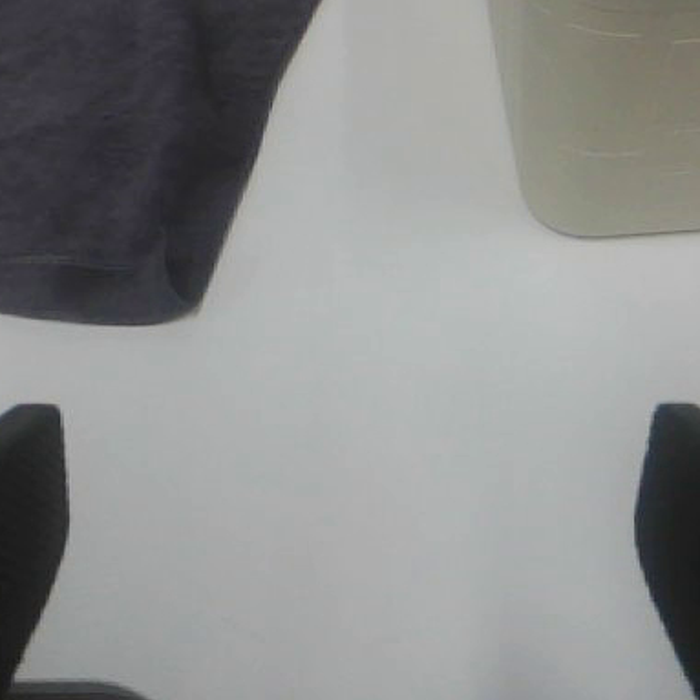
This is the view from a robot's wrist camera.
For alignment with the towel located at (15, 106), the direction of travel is left.
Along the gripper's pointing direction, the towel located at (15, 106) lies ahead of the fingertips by 39 cm.
